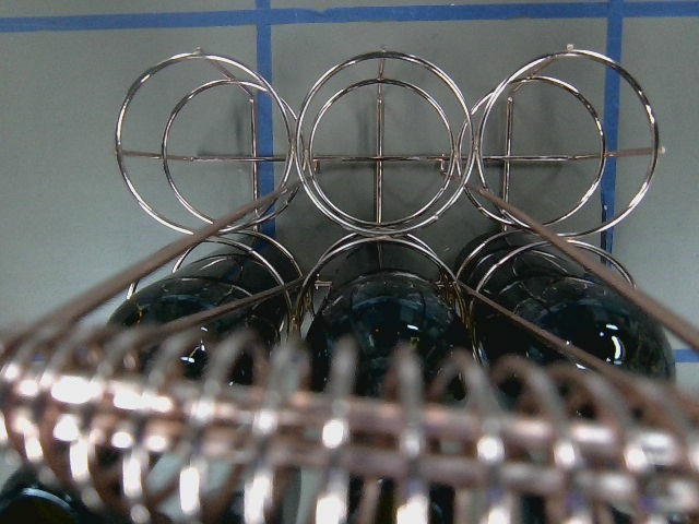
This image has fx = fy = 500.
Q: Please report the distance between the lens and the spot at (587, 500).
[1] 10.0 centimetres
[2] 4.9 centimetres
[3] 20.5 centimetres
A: [1]
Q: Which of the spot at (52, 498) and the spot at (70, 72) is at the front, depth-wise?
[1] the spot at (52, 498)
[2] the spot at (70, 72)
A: [1]
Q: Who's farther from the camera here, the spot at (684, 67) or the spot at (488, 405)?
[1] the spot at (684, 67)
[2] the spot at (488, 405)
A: [1]
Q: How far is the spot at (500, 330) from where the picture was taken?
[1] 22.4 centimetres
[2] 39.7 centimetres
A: [1]
